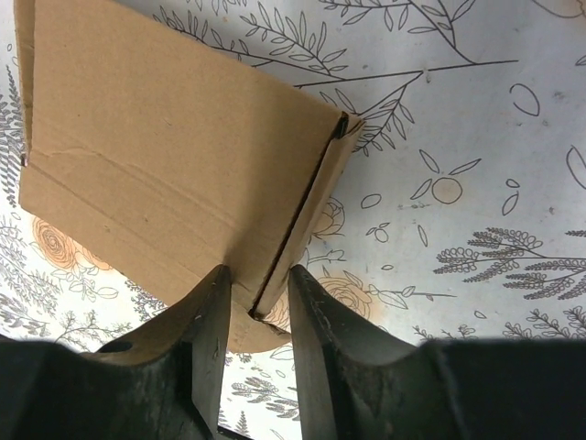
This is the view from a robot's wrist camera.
The estimated depth of the point at (86, 125) from the camera is 14.7cm.
The z-distance from the camera to the point at (528, 343) is 3.5cm.
Along the camera's viewing axis, the point at (545, 288) is 13.6cm out.
